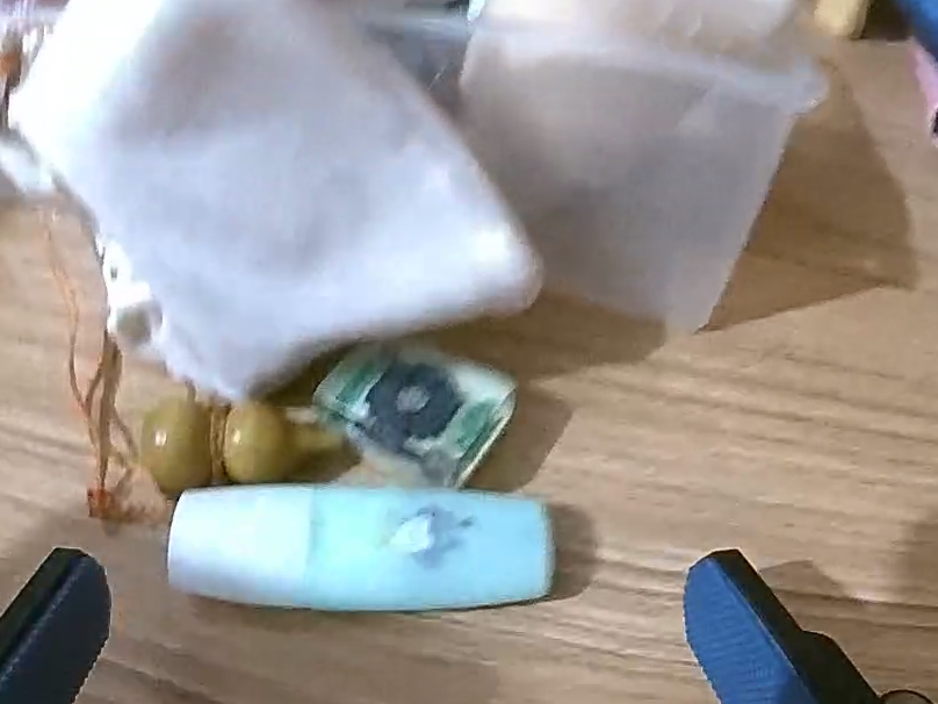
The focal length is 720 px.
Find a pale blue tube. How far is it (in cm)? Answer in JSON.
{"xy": [365, 551], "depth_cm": 12.5}
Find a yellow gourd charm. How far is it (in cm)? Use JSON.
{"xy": [219, 443], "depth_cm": 14.2}
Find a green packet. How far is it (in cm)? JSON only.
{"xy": [415, 409], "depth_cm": 14.6}
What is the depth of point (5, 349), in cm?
18.1
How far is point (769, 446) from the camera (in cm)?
14.9
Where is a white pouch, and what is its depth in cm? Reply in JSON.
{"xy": [266, 195], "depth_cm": 12.8}
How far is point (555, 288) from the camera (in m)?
0.179
